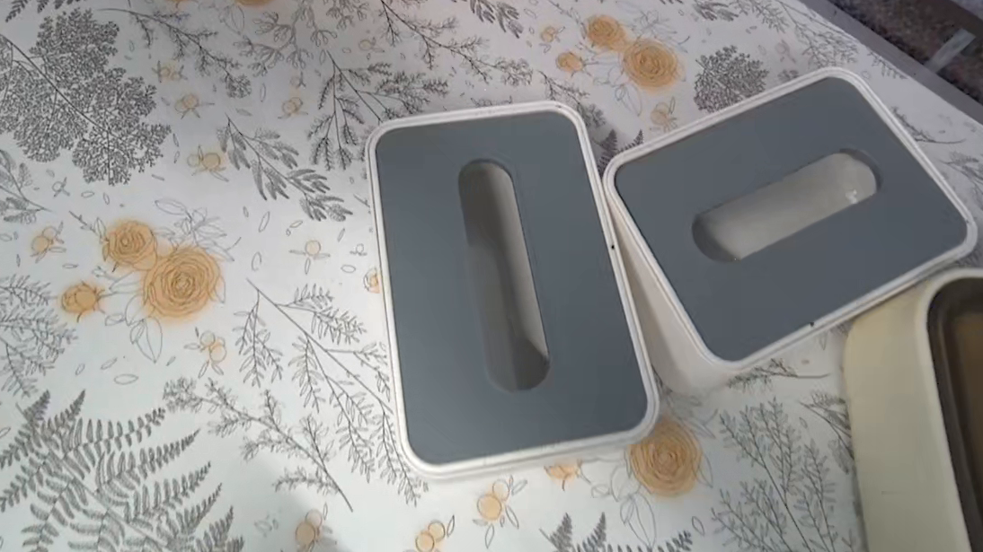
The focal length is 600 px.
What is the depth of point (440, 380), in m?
0.28
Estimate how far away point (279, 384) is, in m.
0.34
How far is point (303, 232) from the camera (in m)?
0.38
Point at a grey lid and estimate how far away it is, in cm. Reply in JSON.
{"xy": [750, 301], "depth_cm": 31.0}
